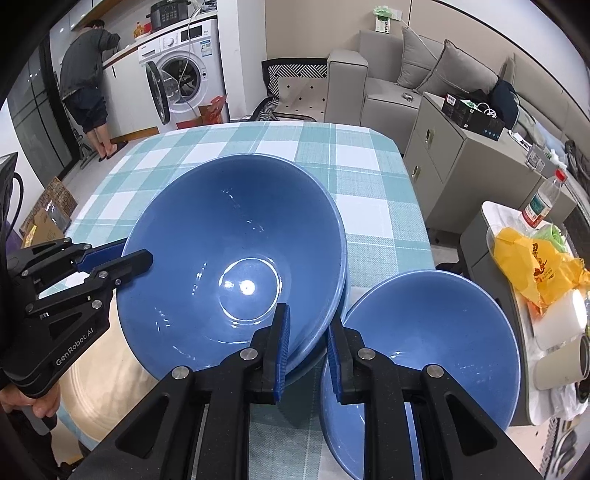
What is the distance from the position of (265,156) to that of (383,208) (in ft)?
0.690

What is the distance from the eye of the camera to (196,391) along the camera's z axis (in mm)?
60

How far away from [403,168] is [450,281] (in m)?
0.289

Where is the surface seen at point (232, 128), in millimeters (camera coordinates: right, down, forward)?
(-170, -297, 450)

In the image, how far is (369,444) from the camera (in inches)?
1.63

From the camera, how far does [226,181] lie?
6.83 inches

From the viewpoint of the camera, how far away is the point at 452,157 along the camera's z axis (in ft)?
1.655

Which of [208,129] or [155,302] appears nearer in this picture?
[155,302]

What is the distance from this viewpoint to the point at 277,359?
0.243 feet

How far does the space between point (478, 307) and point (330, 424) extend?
0.149 meters

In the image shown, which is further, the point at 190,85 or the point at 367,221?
the point at 190,85

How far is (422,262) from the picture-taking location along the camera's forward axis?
261 millimetres

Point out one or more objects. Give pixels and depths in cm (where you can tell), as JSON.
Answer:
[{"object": "person", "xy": [86, 77]}, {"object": "side tray", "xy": [490, 210], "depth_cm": 45.5}, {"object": "washing machine", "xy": [184, 70]}, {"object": "tan plate", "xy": [96, 384]}, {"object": "red cap", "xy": [560, 175]}, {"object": "crumpled yellow bag", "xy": [541, 269]}]

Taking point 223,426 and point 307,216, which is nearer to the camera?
point 223,426

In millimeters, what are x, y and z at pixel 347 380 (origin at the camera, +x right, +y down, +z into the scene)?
(14, 42, 66)

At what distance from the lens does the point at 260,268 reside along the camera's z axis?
195 millimetres

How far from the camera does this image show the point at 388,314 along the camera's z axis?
6.33 inches

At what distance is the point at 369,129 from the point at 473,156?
12.27 inches
